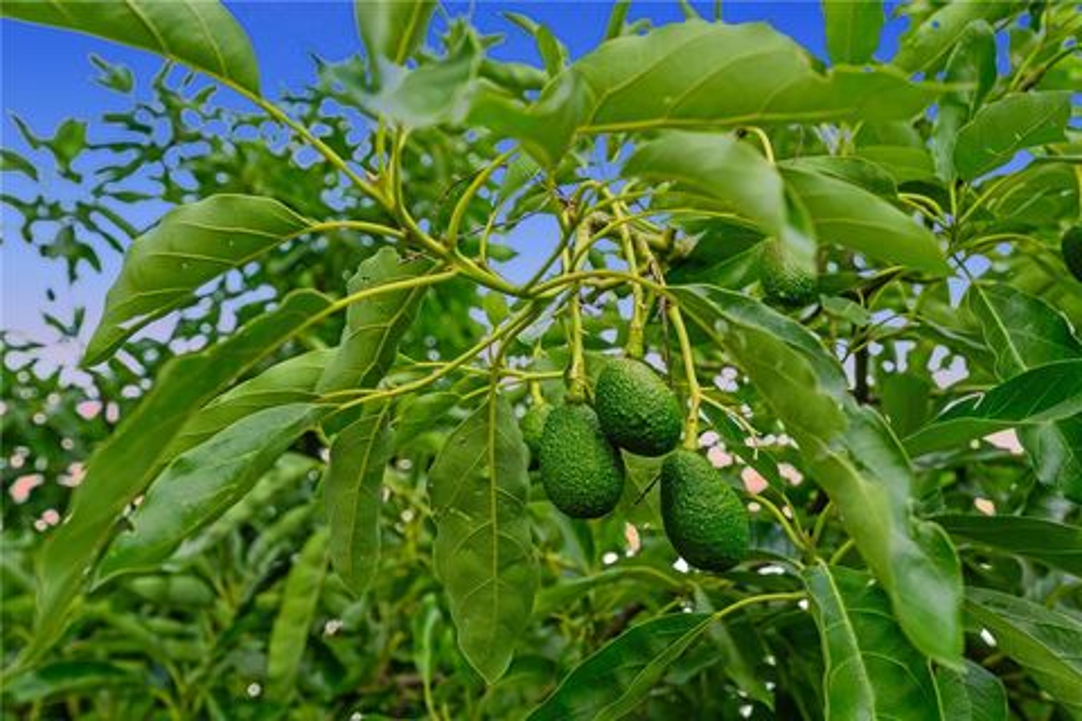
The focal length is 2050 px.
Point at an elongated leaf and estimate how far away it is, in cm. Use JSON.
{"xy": [697, 88], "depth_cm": 110.3}
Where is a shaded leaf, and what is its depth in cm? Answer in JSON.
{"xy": [145, 449], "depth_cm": 113.7}
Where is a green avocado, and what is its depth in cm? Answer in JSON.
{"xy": [702, 512], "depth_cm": 131.3}
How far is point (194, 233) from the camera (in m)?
1.267
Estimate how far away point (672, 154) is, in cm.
106.7
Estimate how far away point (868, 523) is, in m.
1.101
